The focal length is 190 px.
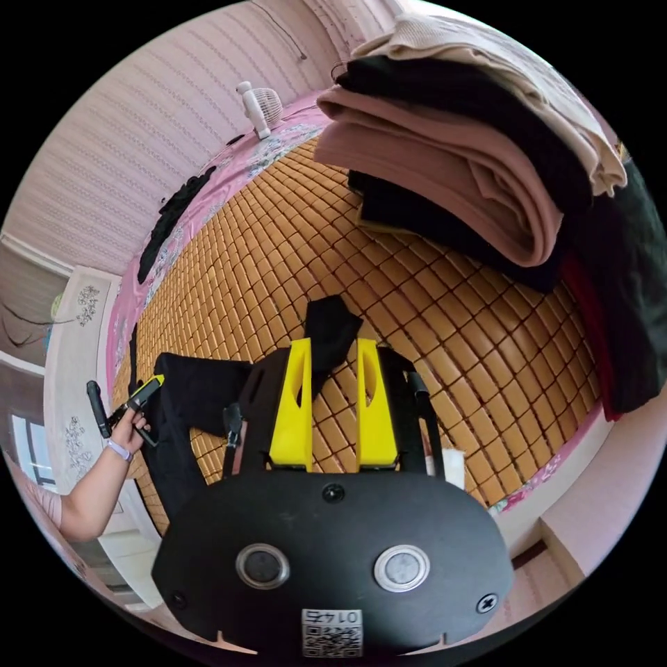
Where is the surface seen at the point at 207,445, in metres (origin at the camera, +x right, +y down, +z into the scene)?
(-0.265, 0.224, 0.328)

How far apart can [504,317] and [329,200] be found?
1.126 ft

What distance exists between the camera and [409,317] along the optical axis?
0.22 metres

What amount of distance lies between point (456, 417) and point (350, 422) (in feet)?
0.41

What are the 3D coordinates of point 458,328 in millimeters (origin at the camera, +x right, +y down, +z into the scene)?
(142, -12, 192)

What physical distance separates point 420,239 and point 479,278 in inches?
3.68

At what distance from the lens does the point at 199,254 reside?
47.3 cm

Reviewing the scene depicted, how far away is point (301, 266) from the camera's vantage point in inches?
11.82

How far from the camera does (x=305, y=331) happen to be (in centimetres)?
26.2

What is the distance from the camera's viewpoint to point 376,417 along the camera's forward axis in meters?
0.07

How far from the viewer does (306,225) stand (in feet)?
1.05

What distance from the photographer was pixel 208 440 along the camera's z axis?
32.8cm

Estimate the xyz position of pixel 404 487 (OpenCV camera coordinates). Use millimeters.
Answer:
(20, 41, 43)

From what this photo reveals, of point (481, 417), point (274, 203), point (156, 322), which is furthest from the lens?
point (156, 322)

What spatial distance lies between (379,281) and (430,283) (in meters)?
0.06

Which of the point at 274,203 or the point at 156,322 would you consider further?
the point at 156,322

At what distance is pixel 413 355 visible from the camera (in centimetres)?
20.6

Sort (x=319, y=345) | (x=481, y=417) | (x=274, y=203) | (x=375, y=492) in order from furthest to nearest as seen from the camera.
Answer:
(x=274, y=203), (x=319, y=345), (x=481, y=417), (x=375, y=492)

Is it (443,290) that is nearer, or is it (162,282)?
(443,290)

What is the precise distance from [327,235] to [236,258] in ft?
0.76

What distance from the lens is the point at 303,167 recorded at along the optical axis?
0.38m

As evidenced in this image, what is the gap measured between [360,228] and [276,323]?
0.652 feet

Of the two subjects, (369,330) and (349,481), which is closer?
(349,481)
